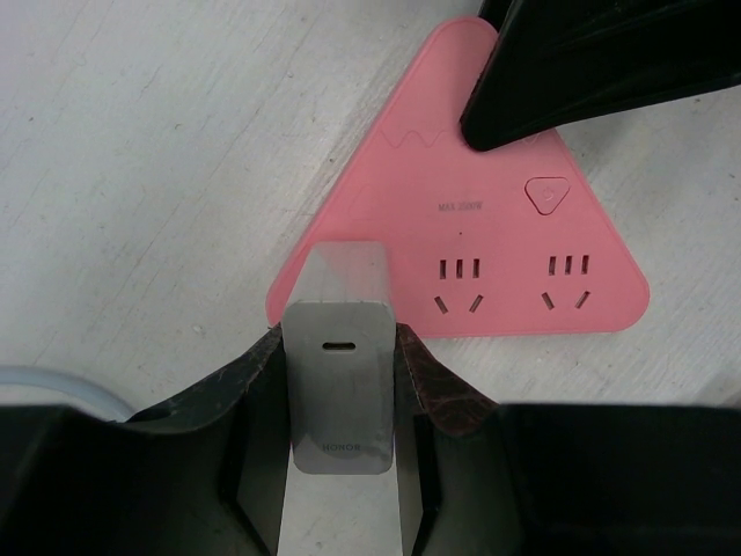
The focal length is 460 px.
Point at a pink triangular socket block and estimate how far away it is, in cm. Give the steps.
Position in the image: (490, 260)
Opposite edges: (353, 156), (623, 328)
Size in pixels = √((623 - 353)² + (328 - 156)²) = 320 px
True size ≈ 12.5 cm
Depth = focal length · true size / size in pixels = 460 · 12.5 / 320 = 18.0 cm
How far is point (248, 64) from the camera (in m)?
0.198
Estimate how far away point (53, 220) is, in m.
0.204
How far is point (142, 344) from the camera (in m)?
0.210
